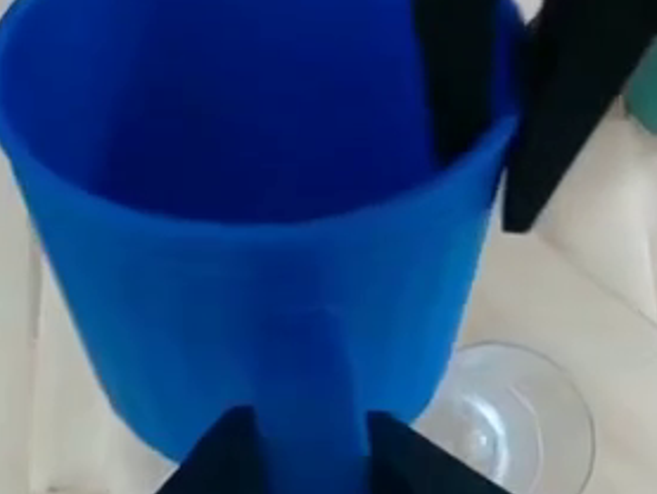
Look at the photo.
How far is the spot at pixel [432, 476] from me, looking through this camera, in inches?
=> It's roughly 3 inches from the lens.
How far is the spot at pixel [143, 43] from me, looking through this camera, in inches?
=> It's roughly 6 inches from the lens.
How far is the spot at pixel [537, 490] from me, looking through this camera, in inches?
=> It's roughly 15 inches from the lens.
